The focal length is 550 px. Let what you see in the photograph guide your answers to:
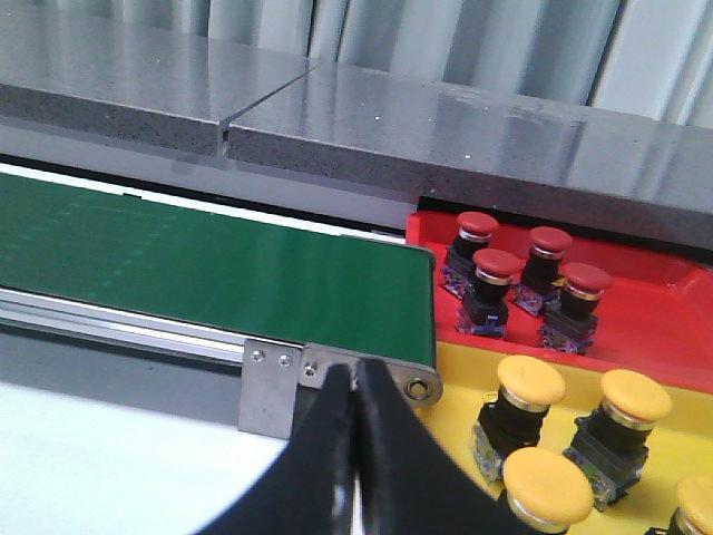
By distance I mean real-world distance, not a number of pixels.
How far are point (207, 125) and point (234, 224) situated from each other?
20.1 cm

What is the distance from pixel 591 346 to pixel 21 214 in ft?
1.510

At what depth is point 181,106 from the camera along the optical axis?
0.621 metres

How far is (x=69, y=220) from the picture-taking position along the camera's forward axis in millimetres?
398

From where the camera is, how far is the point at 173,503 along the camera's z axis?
28.6 centimetres

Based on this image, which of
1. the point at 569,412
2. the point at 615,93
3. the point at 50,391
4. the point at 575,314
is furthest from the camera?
the point at 615,93

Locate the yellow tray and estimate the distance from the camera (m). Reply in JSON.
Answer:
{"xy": [457, 369], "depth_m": 0.400}

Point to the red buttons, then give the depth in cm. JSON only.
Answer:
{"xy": [496, 292], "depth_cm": 42.5}

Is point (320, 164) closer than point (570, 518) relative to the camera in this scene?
No

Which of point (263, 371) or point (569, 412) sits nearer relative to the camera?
point (263, 371)

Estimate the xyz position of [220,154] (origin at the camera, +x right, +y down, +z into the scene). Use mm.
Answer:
(-145, -109, 600)

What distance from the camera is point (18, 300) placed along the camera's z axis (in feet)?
1.025

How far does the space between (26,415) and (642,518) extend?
36.3 cm

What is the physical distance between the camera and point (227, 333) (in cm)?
30.8

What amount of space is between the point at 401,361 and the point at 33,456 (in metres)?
0.205

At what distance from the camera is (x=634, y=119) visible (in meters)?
1.028

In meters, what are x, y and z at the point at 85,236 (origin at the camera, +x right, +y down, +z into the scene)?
(-0.183, -0.012, 0.379)

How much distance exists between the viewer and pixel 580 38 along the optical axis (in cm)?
112.0

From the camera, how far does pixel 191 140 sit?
596 mm

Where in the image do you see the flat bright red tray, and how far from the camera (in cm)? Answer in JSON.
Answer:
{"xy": [657, 307], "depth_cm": 55.8}
